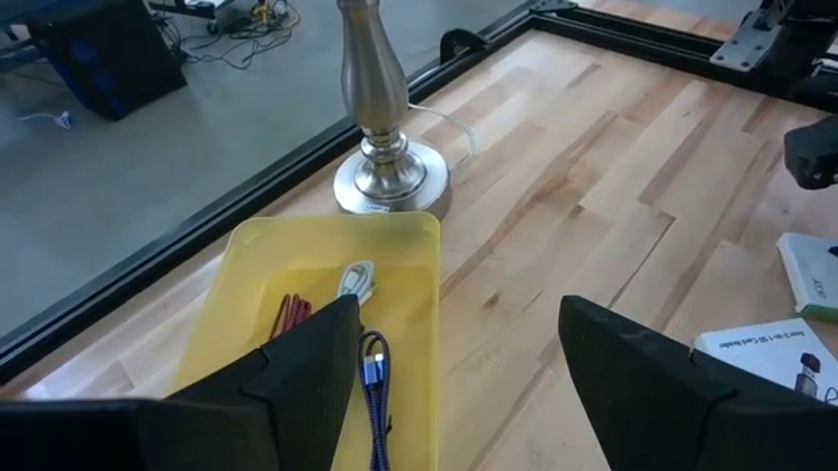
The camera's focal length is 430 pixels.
The left/right gap between the gripper fingers and the yellow bin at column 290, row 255 measures 14.0 cm left.
Measured along the approach axis, the fingertips are short of the yellow bin by 28.4 cm.
